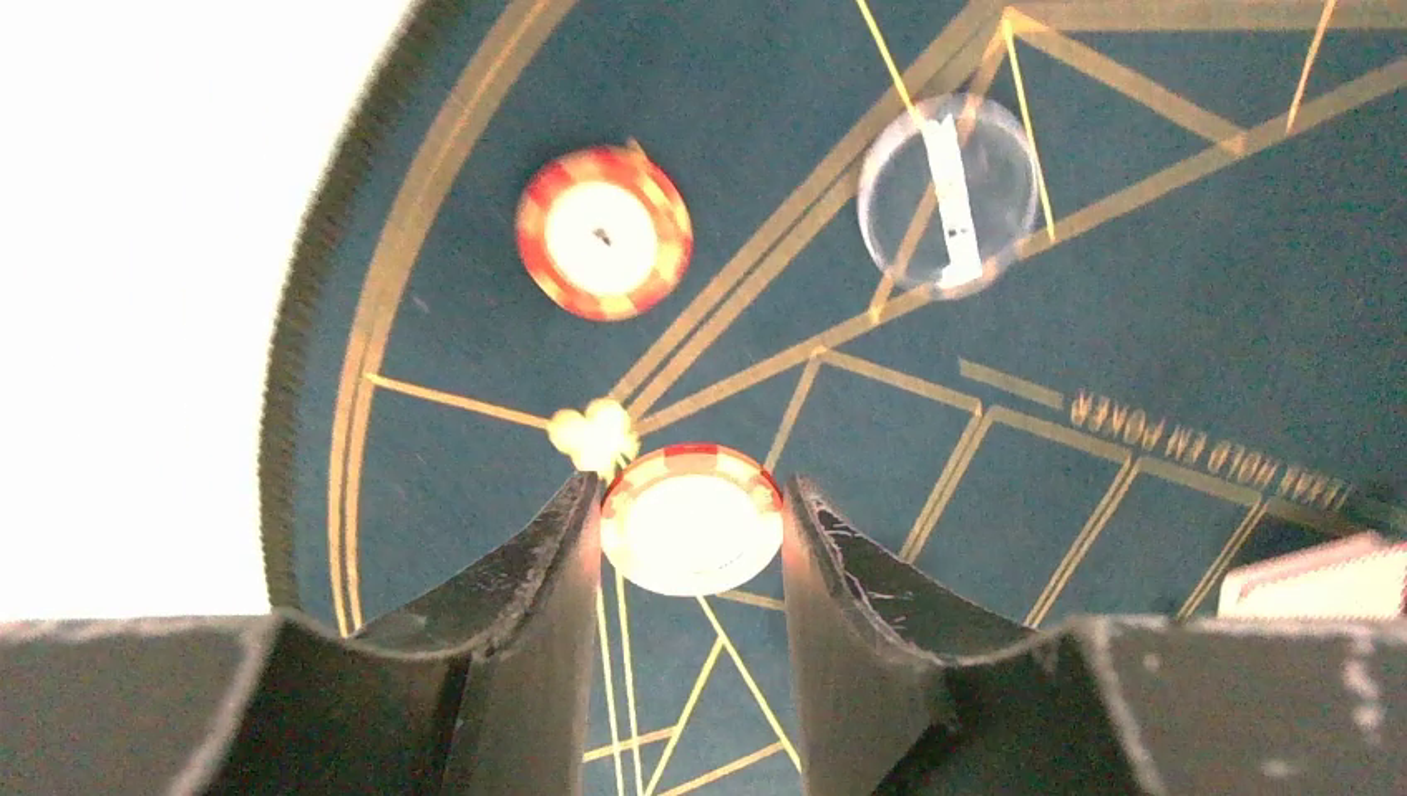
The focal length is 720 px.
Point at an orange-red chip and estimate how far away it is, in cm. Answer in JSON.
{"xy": [603, 214], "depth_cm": 17.8}
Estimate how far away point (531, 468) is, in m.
0.213
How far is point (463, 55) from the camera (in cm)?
16.9
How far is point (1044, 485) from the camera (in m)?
0.243
